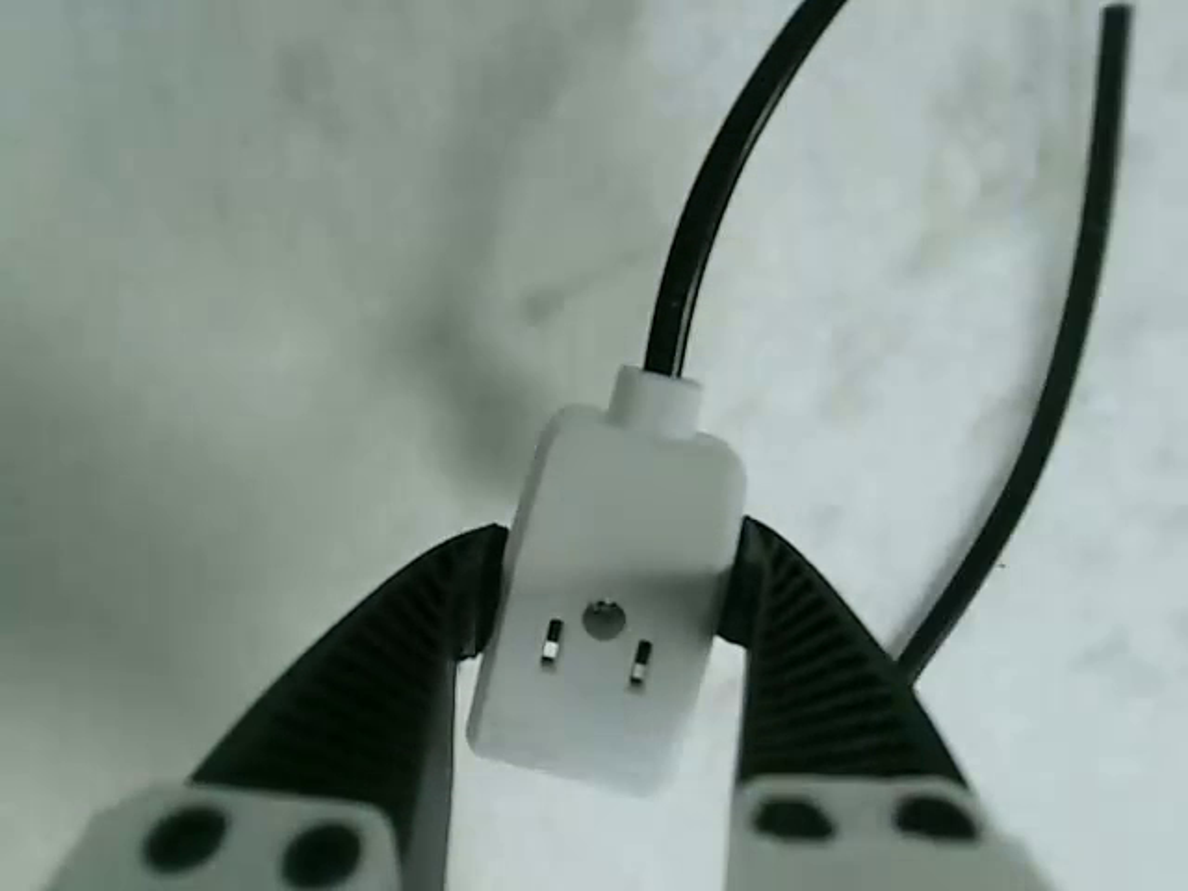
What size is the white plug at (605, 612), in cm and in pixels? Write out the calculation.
Physical size: about 5.7 cm
Edges: (565, 774), (664, 378)
Size in the image = sqrt((664 - 565)^2 + (774 - 378)^2) = 408 px
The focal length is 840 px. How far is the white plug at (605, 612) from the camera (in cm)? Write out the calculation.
Depth = focal length * physical size / size in the image = 840 * 5.7 / 408 = 11.7 cm
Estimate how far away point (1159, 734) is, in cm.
18.4
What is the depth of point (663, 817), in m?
0.187
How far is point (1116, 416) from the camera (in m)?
0.164
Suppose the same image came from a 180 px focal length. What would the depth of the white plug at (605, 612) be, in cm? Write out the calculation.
Depth = focal length * physical size / size in the image = 180 * 5.7 / 408 = 2.5 cm
